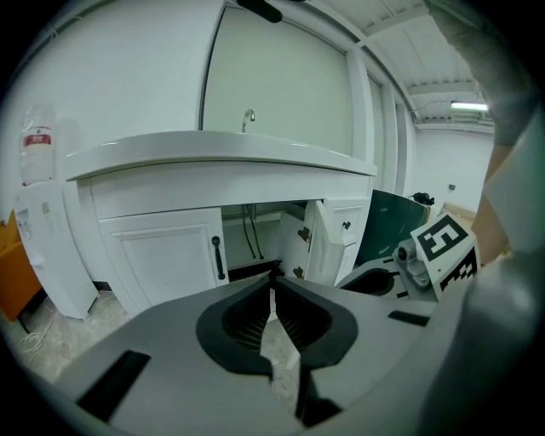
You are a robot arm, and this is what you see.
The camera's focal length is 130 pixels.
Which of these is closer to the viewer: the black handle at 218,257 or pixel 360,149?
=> black handle at 218,257
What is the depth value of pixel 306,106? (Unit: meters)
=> 0.886
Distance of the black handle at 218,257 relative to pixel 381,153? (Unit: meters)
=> 2.497
